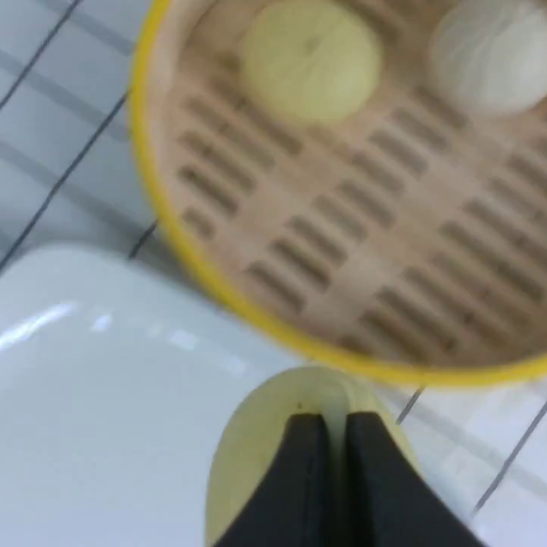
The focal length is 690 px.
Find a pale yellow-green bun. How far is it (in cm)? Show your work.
Pixel: (309, 46)
Edge pixels: (242, 61), (382, 61)
Size in the image = 382 - 242 = 140 px
True size: about 6.0 cm
Depth = focal length * true size / size in the image = 690 * 6.0 / 140 = 29.6 cm
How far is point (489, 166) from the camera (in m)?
0.289
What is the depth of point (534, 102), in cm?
28.2
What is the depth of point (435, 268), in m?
0.283
